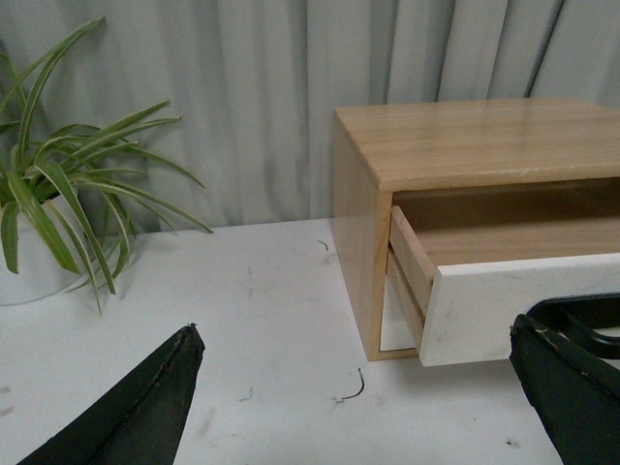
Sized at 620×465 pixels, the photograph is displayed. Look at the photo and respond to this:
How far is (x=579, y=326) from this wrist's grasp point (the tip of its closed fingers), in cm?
19.7

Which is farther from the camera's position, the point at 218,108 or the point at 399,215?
the point at 218,108

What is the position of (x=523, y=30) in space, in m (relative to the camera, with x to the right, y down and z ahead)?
(0.305, -0.296, 0.546)

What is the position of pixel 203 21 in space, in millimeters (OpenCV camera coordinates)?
(-138, -282, 499)

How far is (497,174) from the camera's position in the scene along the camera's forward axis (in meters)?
0.31

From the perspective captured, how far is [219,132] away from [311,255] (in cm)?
23.2

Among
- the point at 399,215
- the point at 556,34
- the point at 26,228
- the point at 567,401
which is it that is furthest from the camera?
the point at 556,34

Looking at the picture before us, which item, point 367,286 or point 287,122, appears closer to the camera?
point 367,286

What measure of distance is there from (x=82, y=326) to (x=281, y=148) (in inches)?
14.47

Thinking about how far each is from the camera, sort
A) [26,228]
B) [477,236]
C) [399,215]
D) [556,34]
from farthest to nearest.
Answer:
[556,34] > [26,228] > [477,236] > [399,215]

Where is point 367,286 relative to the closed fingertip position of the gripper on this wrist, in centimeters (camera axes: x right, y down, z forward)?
(4.8, 2.6, 27.8)

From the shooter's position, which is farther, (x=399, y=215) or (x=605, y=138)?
(x=605, y=138)

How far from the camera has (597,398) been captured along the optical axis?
0.07m

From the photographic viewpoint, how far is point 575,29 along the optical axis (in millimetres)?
544

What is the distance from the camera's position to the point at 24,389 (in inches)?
15.58

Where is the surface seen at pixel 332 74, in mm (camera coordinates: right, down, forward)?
(33, -232, 546)

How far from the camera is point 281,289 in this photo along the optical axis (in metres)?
0.53

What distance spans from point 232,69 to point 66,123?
24.7cm

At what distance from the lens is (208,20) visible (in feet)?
1.64

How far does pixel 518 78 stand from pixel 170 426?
0.67 meters

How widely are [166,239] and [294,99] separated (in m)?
0.31

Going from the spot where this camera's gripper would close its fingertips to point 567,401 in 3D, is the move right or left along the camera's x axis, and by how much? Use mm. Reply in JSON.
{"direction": "right", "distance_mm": 45}

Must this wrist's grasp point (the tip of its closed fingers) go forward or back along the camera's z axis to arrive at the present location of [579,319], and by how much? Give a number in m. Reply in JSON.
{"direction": "forward", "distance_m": 0.139}

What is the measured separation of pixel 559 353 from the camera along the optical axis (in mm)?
82

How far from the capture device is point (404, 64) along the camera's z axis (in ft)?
1.80

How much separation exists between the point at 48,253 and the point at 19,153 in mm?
133

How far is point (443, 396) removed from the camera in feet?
1.23
